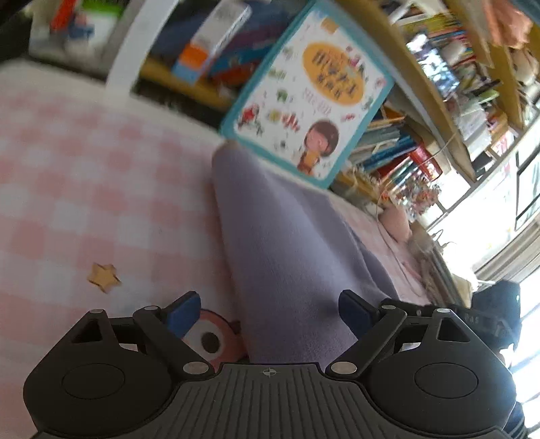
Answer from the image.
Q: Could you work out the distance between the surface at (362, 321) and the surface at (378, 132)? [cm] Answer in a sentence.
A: A straight line from the surface at (362, 321) to the surface at (378, 132) would be 53.5 cm long.
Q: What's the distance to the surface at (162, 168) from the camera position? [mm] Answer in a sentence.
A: The z-distance from the camera to the surface at (162, 168) is 226 mm.
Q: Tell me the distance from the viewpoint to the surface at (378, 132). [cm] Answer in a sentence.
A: In this image, the depth of the surface at (378, 132) is roughly 52.0 cm.
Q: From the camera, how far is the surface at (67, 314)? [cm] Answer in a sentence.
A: Looking through the camera, the surface at (67, 314) is about 9.8 cm away.
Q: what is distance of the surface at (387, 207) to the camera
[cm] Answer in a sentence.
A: From where the picture was taken, the surface at (387, 207) is about 60.6 cm away.
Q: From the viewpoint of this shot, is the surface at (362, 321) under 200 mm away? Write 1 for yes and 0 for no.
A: 1
